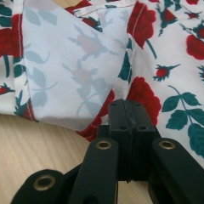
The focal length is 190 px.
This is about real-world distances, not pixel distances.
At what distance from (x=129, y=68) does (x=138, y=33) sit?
0.136 ft

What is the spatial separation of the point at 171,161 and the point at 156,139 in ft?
0.046

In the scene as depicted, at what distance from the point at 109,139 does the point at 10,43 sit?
0.423 feet

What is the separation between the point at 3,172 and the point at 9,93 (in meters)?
0.056

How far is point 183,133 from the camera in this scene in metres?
0.124

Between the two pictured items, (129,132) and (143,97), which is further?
(143,97)

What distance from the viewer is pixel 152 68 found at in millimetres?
154

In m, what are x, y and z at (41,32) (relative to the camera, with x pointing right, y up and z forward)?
(-0.043, 0.049, 0.131)

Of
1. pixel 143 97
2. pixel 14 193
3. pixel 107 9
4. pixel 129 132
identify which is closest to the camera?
pixel 129 132

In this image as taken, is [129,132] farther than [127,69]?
No

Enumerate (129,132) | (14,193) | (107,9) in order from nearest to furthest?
(129,132)
(14,193)
(107,9)

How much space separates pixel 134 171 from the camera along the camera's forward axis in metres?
0.080

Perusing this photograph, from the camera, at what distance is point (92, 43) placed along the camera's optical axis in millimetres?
146

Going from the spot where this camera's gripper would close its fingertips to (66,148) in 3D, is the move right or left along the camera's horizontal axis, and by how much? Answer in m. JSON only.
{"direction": "left", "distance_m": 0.036}

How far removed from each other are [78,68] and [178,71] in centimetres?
8.2

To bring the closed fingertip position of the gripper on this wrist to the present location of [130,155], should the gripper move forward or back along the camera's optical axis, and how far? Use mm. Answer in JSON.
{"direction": "back", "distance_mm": 33}

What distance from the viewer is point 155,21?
0.575 ft

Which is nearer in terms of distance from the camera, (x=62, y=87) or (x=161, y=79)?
(x=62, y=87)

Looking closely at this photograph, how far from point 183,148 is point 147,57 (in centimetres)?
10.7

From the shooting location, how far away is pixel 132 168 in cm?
8.0

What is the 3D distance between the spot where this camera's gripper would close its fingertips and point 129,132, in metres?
0.035

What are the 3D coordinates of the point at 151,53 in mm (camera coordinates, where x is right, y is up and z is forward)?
(44, 43, 160)

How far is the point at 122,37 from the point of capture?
163 mm

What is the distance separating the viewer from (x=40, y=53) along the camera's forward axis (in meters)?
0.127

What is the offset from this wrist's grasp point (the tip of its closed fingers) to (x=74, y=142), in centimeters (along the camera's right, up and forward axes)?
(-3.1, -1.9, 1.6)

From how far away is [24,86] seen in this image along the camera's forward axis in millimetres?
120

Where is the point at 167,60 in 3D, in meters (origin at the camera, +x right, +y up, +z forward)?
(0.057, 0.036, 0.156)
